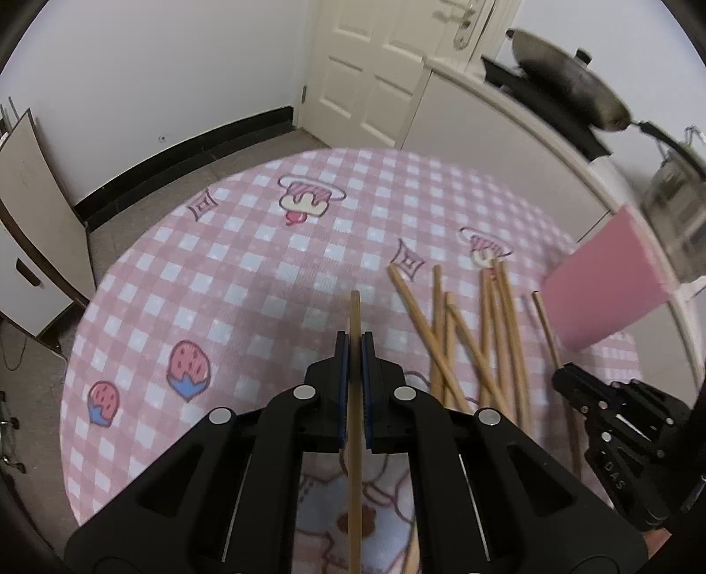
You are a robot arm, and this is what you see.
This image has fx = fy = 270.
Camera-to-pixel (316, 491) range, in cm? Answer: 10.0
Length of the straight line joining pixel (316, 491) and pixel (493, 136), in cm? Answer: 48.7
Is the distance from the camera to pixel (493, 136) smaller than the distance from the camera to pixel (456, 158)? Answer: Yes
